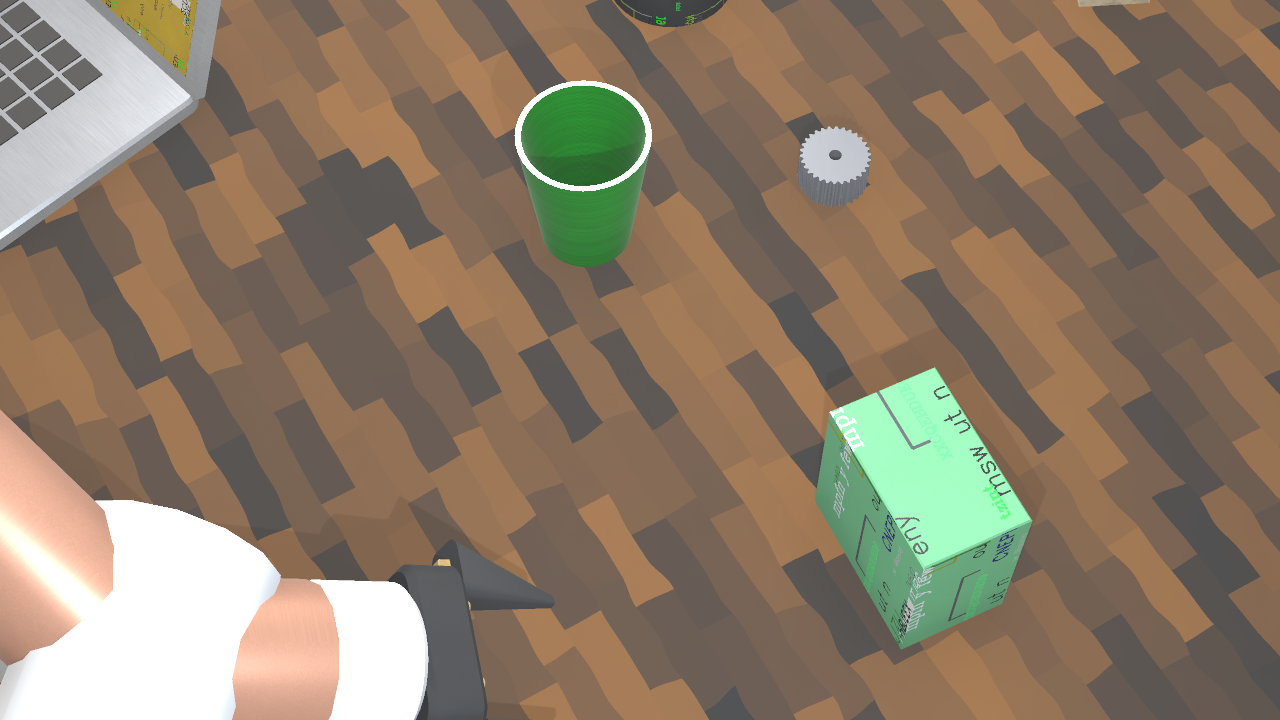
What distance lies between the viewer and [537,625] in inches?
40.02

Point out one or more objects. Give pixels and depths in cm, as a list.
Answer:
- cup [584,153]: 111.7 cm

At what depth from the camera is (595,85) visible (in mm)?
1077

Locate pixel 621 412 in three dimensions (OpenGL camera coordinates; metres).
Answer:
(-0.009, -0.027, -1.076)

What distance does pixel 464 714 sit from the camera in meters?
0.843

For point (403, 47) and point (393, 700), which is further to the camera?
point (403, 47)

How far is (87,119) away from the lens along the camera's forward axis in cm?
115.5

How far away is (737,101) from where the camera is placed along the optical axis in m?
1.178

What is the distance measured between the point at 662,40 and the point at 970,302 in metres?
0.238

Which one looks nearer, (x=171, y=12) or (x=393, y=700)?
(x=393, y=700)

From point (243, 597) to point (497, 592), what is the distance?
0.137 meters

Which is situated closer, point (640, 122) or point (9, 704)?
point (9, 704)

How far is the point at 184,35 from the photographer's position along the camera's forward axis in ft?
3.756

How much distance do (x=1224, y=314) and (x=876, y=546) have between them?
0.257 meters

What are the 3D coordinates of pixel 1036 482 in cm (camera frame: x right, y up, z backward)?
(19.9, -6.1, -105.7)

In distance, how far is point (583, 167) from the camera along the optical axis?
1125 mm

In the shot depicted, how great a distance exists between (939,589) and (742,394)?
17.0cm

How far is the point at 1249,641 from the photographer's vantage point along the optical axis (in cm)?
101.4
